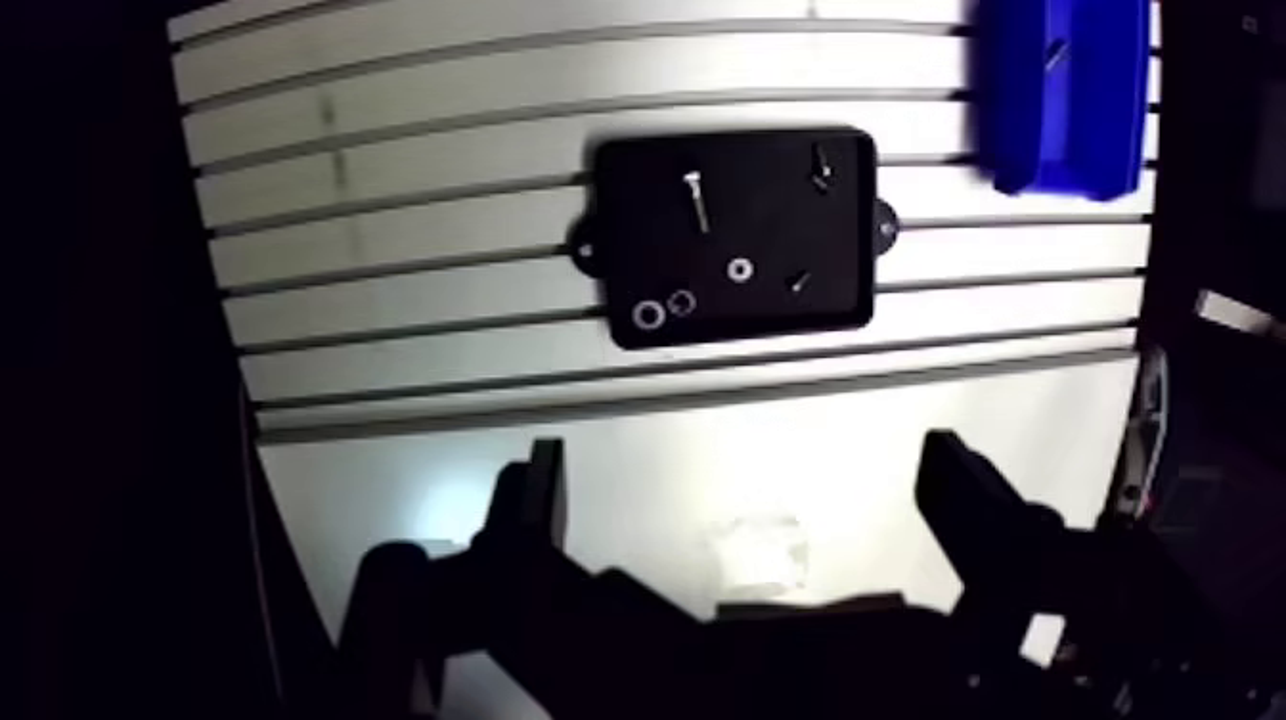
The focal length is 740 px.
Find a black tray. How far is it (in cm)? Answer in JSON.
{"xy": [756, 316], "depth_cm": 54.0}
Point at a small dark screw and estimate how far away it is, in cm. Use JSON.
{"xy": [802, 280], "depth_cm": 52.7}
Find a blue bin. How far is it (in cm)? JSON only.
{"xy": [1015, 117], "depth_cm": 44.9}
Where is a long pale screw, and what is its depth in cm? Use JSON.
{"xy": [699, 207], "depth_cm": 49.8}
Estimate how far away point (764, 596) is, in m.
0.644
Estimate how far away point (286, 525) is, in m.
0.598
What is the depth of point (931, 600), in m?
0.661
